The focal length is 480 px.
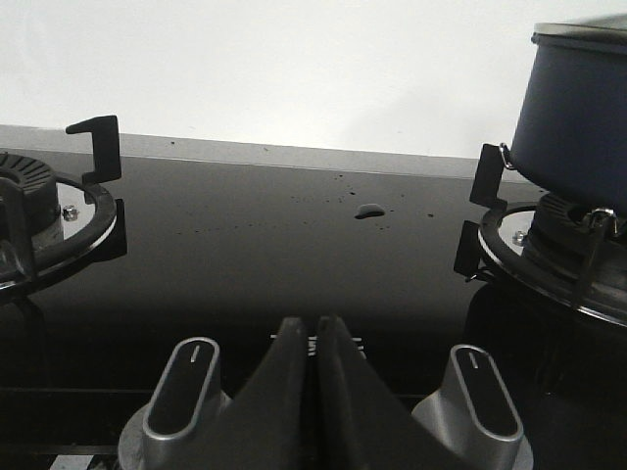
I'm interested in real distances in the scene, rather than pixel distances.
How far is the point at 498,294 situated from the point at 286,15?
360 millimetres

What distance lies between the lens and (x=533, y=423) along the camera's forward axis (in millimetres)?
209

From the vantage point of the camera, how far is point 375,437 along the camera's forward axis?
0.068 m

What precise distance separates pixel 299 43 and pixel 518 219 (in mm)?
293

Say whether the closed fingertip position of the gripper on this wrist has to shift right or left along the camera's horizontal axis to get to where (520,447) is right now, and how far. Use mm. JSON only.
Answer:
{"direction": "right", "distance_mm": 53}

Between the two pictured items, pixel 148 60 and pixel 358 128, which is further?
pixel 358 128

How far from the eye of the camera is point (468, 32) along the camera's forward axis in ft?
1.730

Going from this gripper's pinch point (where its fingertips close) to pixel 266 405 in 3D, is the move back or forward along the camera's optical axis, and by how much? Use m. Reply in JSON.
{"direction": "back", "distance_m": 0.041}

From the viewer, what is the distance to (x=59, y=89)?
523 mm

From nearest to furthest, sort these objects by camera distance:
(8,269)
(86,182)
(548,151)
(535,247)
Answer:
(8,269), (548,151), (535,247), (86,182)

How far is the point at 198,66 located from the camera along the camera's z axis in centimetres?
52.2

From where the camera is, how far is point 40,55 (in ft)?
1.664

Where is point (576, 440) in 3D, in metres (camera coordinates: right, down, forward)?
(0.109, 0.093, 0.203)

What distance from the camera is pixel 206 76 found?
527 millimetres

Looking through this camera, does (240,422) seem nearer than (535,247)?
Yes

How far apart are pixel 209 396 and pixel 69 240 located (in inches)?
8.52

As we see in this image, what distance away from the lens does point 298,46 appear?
52.1 cm

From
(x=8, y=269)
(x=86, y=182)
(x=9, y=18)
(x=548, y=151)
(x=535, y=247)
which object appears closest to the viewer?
(x=8, y=269)

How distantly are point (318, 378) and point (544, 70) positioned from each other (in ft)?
0.856

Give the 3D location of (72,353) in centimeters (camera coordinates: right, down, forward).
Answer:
(-11.0, 6.3, 22.3)

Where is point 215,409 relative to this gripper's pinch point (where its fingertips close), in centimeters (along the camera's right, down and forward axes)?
(-2.5, 1.6, 0.7)

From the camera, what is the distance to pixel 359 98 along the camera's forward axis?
0.549 metres

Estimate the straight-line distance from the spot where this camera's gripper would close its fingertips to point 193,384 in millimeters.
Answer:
31

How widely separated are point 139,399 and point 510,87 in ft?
1.681

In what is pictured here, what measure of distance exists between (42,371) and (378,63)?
442 mm

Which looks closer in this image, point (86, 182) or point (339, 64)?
point (86, 182)

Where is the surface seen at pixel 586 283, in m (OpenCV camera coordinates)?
(0.160, 0.040, 0.286)
